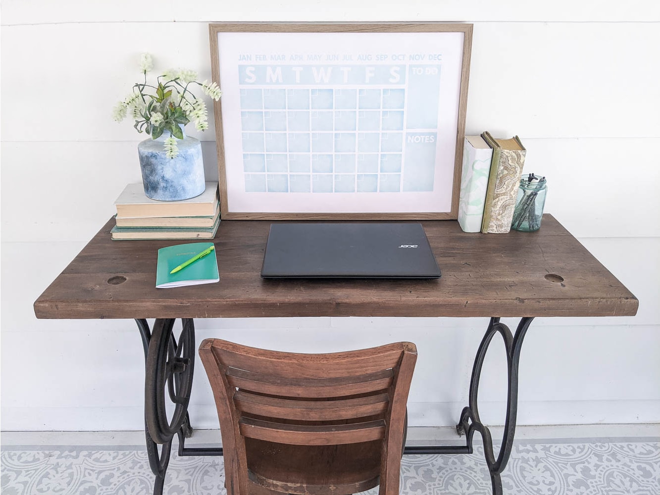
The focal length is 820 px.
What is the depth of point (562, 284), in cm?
161.8
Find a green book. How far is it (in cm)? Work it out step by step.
Position in the image: (164, 232)
Opposite edges: (111, 233), (217, 231)
Size in pixels = √((217 − 111)² + (233 − 231)²) = 106 px
True size ≈ 22.8 cm
Distance = focal length × true size ÷ size in pixels = 820 × 22.8 ÷ 106 = 176.4 cm
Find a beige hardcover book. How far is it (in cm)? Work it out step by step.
Position in the image: (169, 221)
Opposite edges: (116, 222), (216, 219)
Size in pixels = √((216 − 116)² + (222 − 219)²) = 100 px
True size ≈ 21.6 cm
Distance = focal length × true size ÷ size in pixels = 820 × 21.6 ÷ 100 = 177.1 cm
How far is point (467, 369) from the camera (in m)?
2.231
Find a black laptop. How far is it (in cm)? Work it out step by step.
Position in the image: (348, 251)
Opposite edges: (267, 251), (431, 252)
Size in pixels = √((431 − 267)² + (252 − 251)²) = 164 px
True size ≈ 34.0 cm
Distance = focal length × true size ÷ size in pixels = 820 × 34.0 ÷ 164 = 170.0 cm
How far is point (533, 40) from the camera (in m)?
1.805
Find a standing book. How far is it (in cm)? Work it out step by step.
Position in the image: (502, 183)
Opposite edges: (495, 233), (507, 139)
Size in pixels = √((507 − 495)² + (233 − 139)²) = 95 px
True size ≈ 20.2 cm
Distance = focal length × true size ÷ size in pixels = 820 × 20.2 ÷ 95 = 174.4 cm
